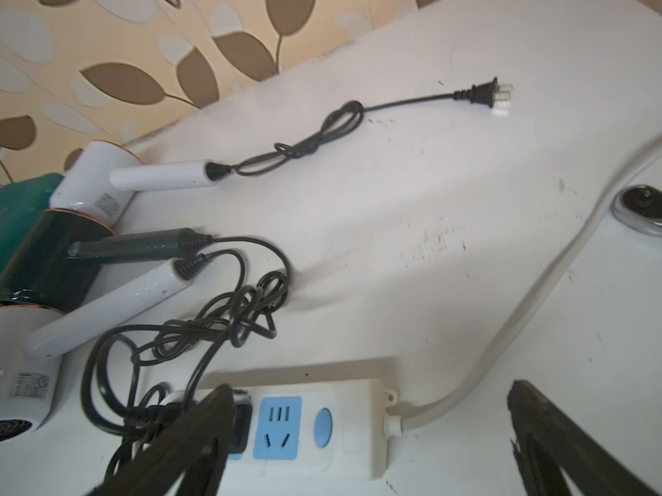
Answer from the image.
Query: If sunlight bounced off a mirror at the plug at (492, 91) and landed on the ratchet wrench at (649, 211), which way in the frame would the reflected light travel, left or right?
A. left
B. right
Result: B
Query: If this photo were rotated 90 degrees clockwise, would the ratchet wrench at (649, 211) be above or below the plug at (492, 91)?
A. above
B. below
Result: B
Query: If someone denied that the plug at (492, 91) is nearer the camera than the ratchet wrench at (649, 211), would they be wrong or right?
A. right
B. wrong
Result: A
